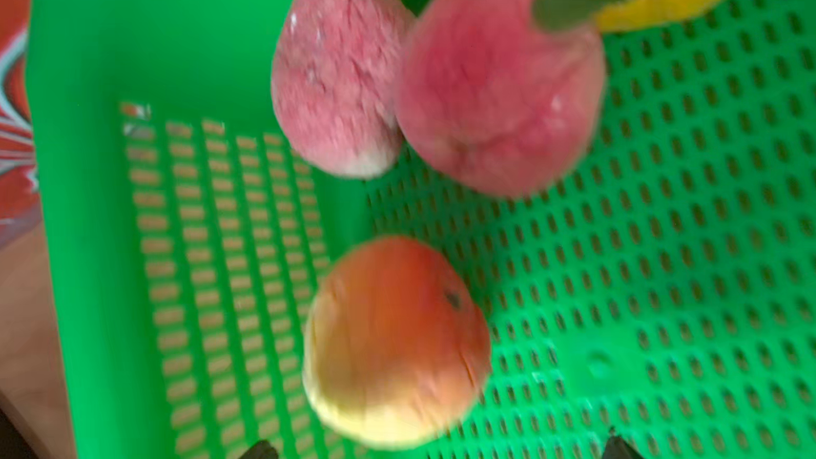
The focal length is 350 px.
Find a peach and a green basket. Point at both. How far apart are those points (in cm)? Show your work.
Peach: at (498, 85), depth ≈ 9.2 cm
Green basket: at (715, 295), depth ≈ 11.8 cm
Difference across the image ≈ 9.4 cm
Depth difference = 11.8 − 9.2 = 2.6 cm
Distance = √(difference across the image² + depth difference²) = √(9.4² + 2.6²) = 9.8 cm
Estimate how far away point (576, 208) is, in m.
0.134
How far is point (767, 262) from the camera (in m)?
0.112
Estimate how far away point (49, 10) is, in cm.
11.0
